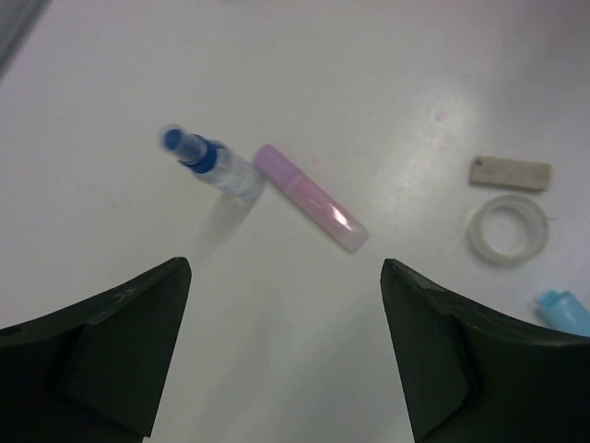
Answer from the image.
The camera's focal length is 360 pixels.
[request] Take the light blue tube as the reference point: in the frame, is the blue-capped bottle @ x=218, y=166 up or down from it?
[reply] up
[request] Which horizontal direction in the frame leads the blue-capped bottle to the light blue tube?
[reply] right
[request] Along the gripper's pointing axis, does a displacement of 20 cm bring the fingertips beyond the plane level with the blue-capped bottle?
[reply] Yes
